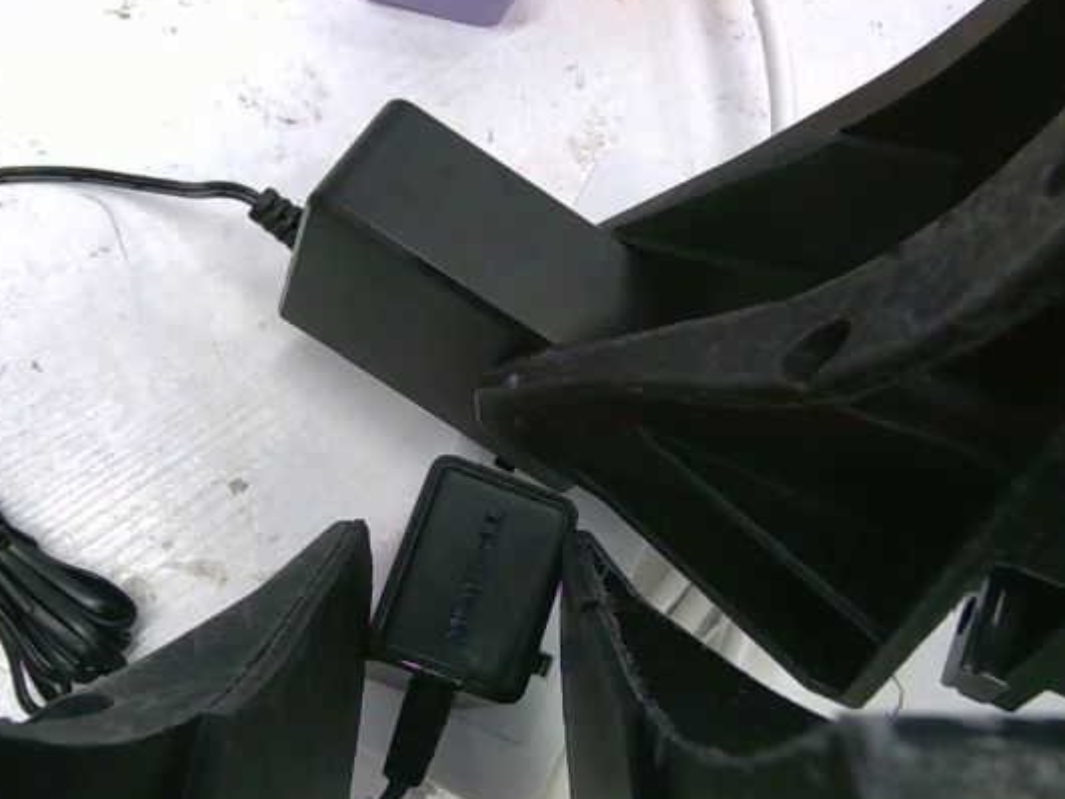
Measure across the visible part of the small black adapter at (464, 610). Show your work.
Real size ≈ 5.3 cm
Edge pixels: (403, 796), (509, 477)
Size in the image = √((509 − 403)² + (796 − 477)²) = 336 px
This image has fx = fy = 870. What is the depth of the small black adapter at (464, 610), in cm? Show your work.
Depth = focal length × real size / size in the image = 870 × 5.3 / 336 = 13.7 cm
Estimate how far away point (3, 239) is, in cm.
19.7
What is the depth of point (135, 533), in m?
0.195
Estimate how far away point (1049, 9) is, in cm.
10.3
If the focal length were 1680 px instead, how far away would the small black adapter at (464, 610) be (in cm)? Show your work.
Depth = focal length × real size / size in the image = 1680 × 5.3 / 336 = 26.5 cm
